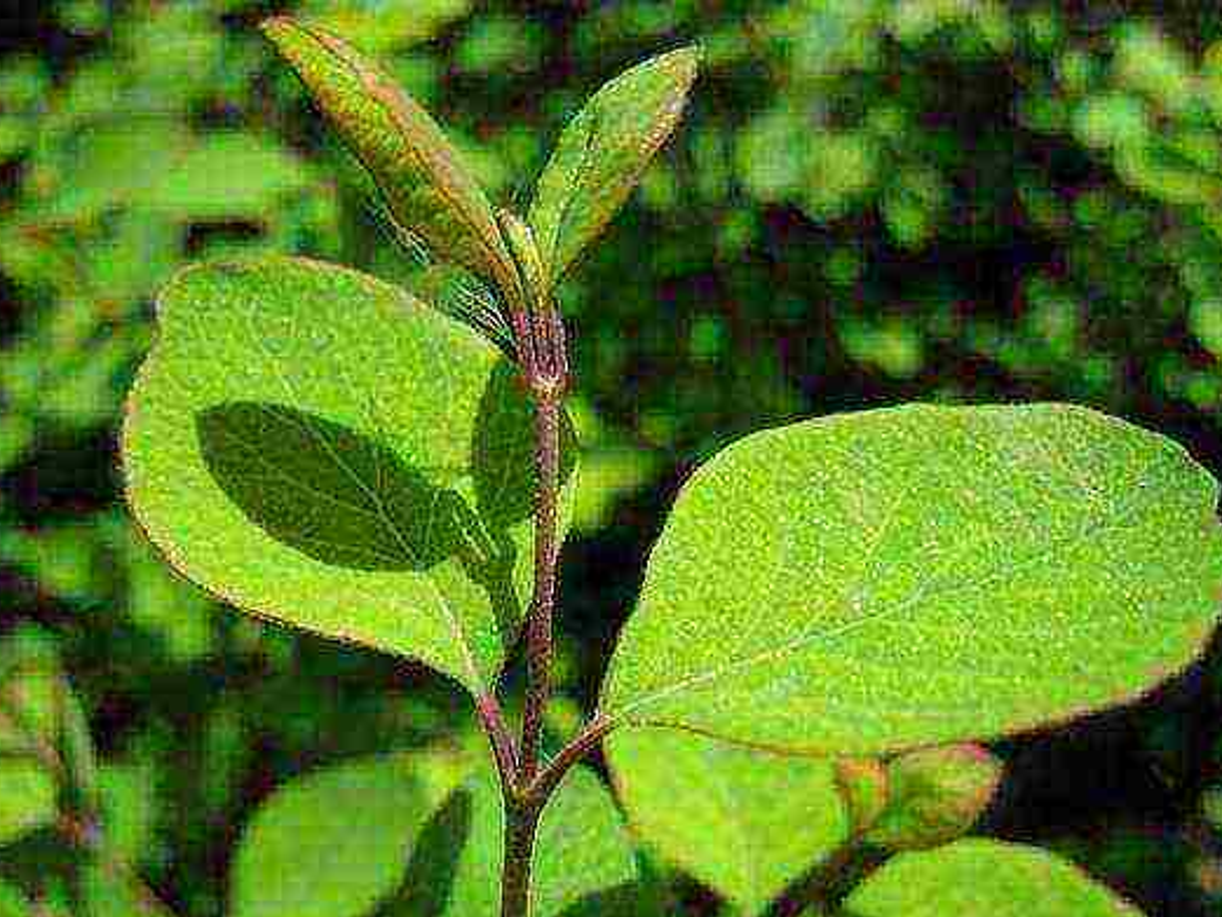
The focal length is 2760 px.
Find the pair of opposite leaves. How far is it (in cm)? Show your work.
Position in the image: (742, 564)
Opposite edges: (151, 357), (1202, 639)
Apparent span = sqrt((1202 - 151)**2 + (639 - 357)**2) = 1088 px
Real span ~ 8.0 cm
Distance from the camera = focal length * real span / apparent span = 2760 * 8.0 / 1088 = 20.3 cm
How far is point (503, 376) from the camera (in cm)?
21.0
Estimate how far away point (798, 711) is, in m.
0.198
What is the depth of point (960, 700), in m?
0.194
